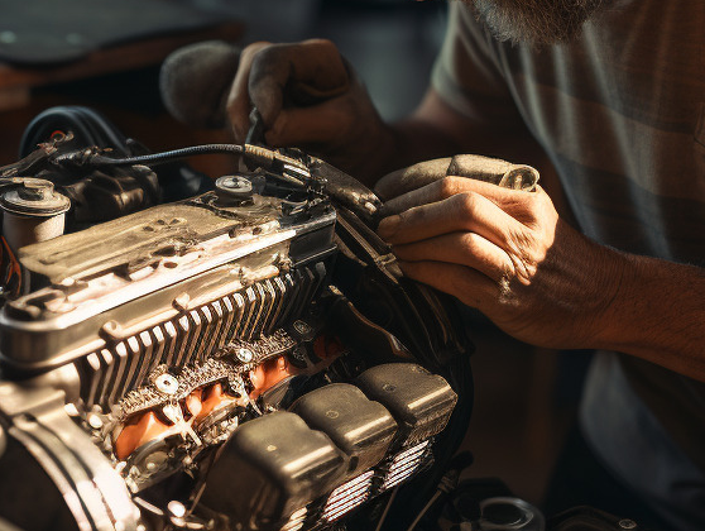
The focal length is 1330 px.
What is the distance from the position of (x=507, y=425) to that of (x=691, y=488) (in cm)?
141

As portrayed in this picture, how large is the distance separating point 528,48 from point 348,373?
563 mm

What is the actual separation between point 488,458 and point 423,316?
1.61 m

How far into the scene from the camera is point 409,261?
1238 mm

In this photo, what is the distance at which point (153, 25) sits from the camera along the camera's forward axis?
1999 millimetres

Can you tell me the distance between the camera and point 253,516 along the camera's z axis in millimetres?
1015

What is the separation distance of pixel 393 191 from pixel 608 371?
0.65 metres

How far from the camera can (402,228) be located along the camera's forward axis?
121 cm

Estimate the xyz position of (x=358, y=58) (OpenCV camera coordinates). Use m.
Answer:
(0.02, -0.86, 5.49)

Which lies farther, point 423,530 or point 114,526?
point 423,530

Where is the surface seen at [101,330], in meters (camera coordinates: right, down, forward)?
(-0.19, 0.05, 1.01)

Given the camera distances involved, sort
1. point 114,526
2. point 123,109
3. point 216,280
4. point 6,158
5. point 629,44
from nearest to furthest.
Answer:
1. point 114,526
2. point 216,280
3. point 629,44
4. point 123,109
5. point 6,158

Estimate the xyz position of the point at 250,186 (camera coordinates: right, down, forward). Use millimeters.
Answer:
(-97, -75, 1263)

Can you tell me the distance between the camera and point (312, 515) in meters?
1.12

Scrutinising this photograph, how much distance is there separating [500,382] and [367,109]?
5.59 feet

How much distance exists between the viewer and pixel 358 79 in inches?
65.3

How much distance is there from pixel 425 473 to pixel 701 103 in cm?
52

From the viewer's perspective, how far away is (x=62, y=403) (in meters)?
0.97

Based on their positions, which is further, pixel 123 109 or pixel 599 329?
pixel 123 109

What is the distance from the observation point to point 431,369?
1.27 meters

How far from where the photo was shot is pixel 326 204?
1.25 meters

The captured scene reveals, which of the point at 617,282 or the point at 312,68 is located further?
the point at 312,68

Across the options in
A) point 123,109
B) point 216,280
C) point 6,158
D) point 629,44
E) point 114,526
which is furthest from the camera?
point 6,158
